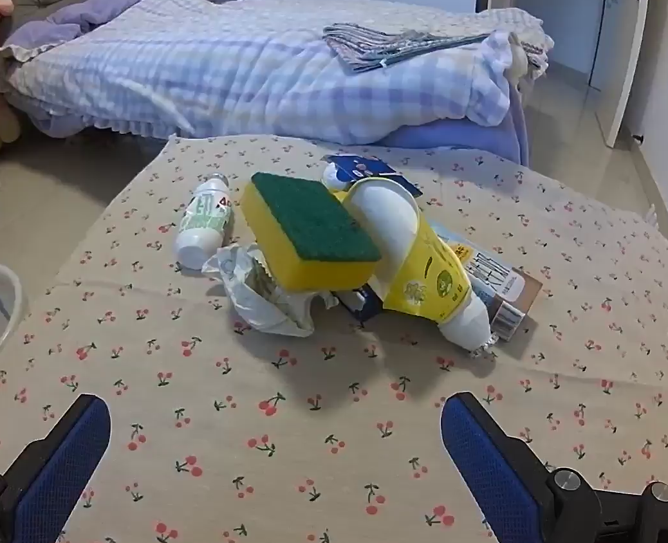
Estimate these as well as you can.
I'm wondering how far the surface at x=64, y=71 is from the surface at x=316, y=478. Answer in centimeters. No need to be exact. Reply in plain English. About 118 cm.
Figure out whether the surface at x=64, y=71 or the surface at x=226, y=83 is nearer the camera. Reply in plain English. Pretty sure it's the surface at x=226, y=83.
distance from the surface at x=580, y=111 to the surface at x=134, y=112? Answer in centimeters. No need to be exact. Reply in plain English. The distance is about 260 cm.
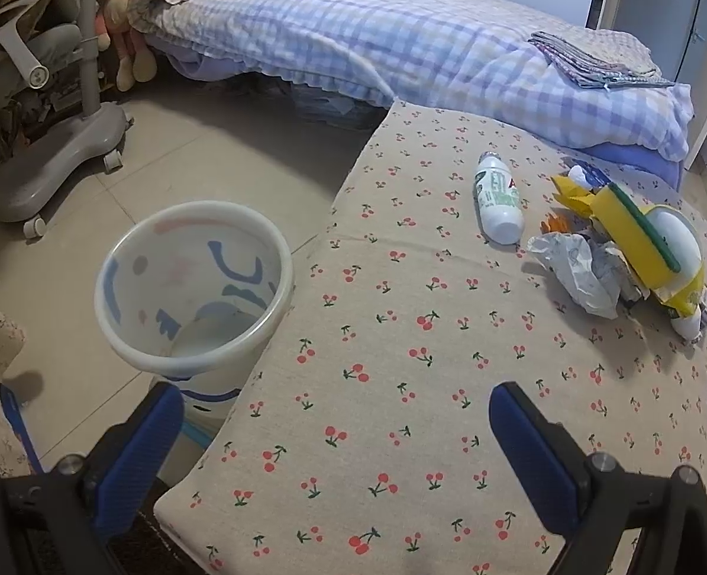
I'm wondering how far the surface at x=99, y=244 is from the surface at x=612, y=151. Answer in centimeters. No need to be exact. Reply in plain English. About 105 cm.
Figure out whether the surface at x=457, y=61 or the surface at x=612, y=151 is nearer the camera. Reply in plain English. Pretty sure it's the surface at x=612, y=151.
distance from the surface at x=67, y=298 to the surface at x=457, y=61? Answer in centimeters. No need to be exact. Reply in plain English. The distance is about 91 cm.
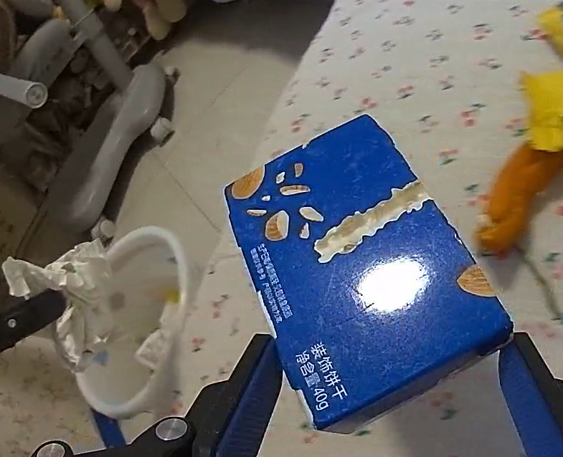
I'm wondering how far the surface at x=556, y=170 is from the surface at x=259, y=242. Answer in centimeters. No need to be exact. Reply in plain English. About 16 cm.
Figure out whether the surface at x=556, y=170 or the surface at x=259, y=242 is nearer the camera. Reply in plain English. Pretty sure it's the surface at x=259, y=242.
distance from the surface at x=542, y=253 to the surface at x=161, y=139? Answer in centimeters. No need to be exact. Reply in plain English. The distance is about 114 cm.
